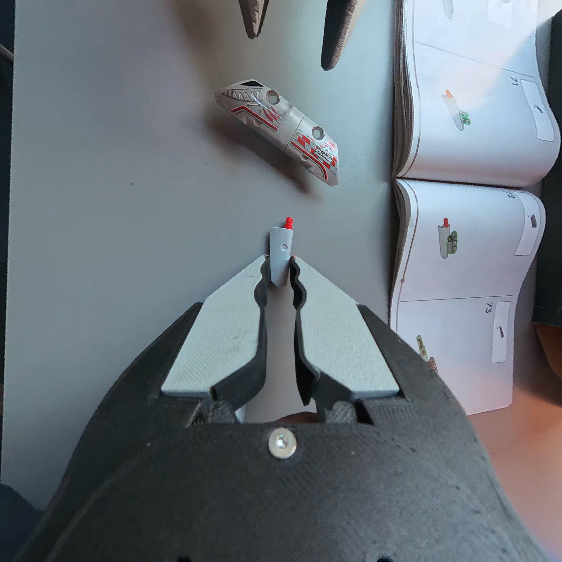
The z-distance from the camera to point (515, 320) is 21.0 centimetres.
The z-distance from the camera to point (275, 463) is 4.7 centimetres.
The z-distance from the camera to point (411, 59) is 16.0 centimetres.
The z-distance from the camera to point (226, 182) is 14.5 centimetres.
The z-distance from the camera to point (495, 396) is 20.9 centimetres.
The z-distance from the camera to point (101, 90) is 12.7 centimetres.
